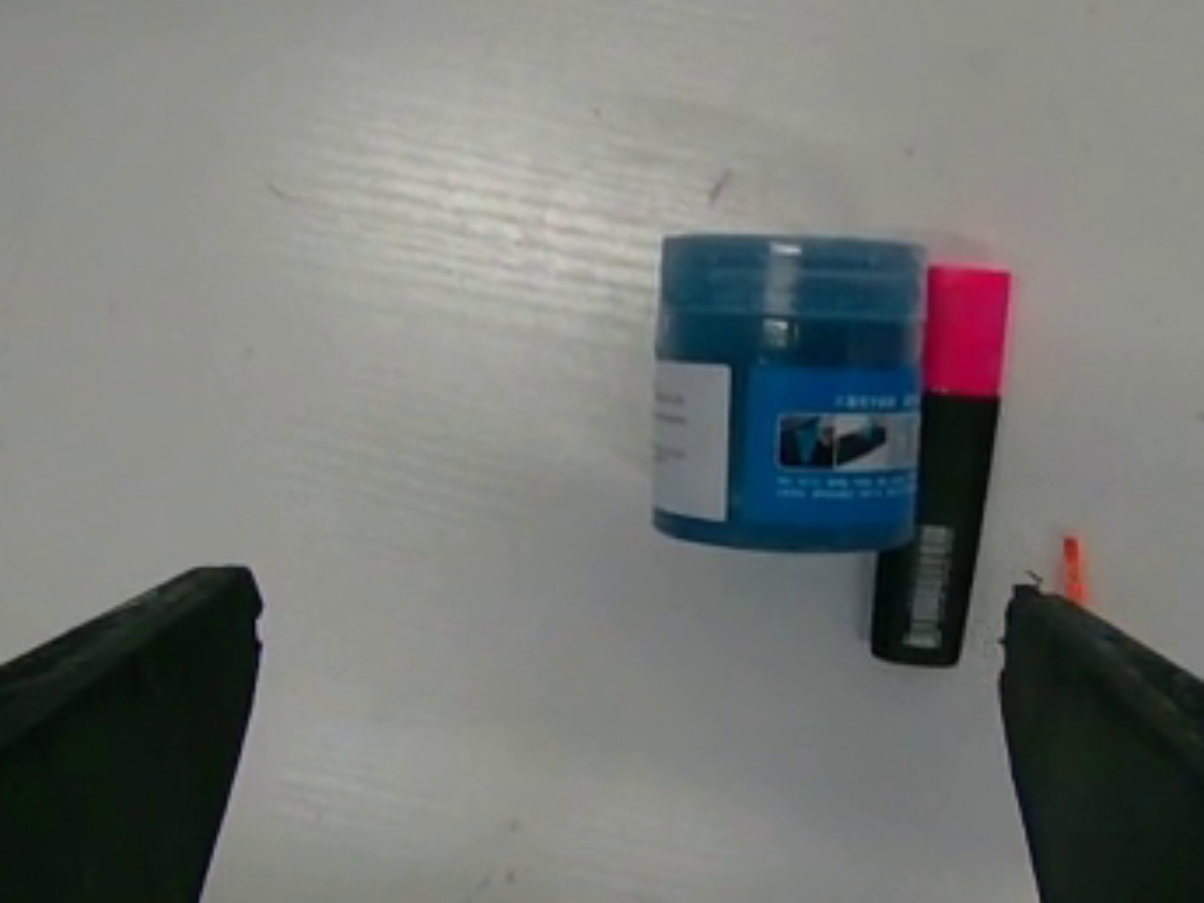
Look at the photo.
Side to side, the width of the blue jar at pixel [789, 341] is about 0.060 m.
The camera sees the blue jar at pixel [789, 341] at a depth of 0.304 m.
From the look of it, the highlighter at pixel [922, 603] is 0.359 m from the camera.
